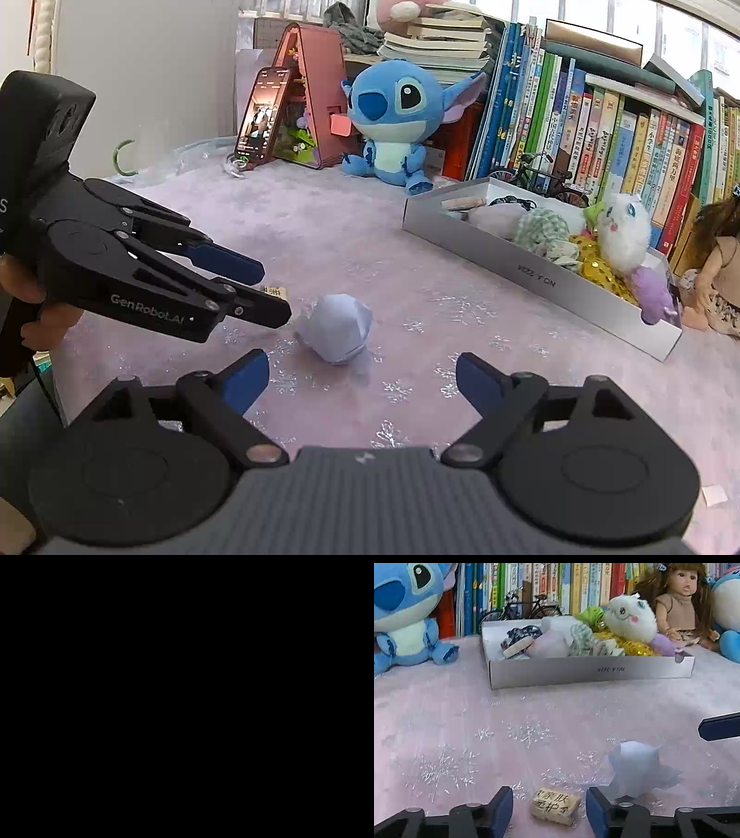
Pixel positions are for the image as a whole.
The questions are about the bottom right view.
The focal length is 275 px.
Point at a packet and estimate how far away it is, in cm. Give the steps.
Position in the image: (555, 807)
Endpoints: (531, 800), (577, 812)
Size in pixels = sqrt((577 - 531)^2 + (812 - 800)^2) = 48 px
True size: about 3.0 cm
Depth = focal length * true size / size in pixels = 275 * 3.0 / 48 = 17.2 cm
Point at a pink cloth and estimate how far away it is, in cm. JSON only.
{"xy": [406, 729], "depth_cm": 23.6}
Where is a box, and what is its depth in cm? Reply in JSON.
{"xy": [589, 671], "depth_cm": 32.9}
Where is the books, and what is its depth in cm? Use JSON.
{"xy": [553, 564], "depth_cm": 50.0}
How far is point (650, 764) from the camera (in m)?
0.167
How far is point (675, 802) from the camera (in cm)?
18.3
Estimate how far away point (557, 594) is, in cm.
54.4
